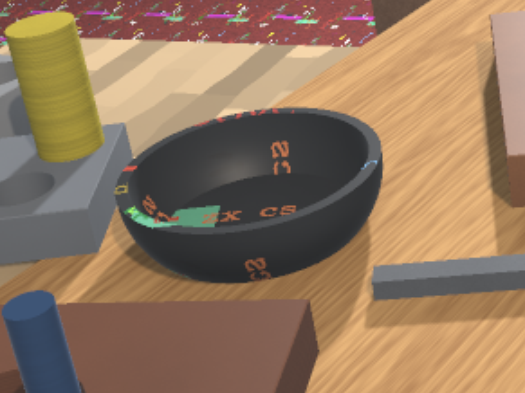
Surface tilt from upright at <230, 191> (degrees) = 88
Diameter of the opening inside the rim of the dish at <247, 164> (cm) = 9
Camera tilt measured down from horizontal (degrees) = 27
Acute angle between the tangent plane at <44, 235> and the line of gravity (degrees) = 0
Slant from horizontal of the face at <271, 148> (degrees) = 68
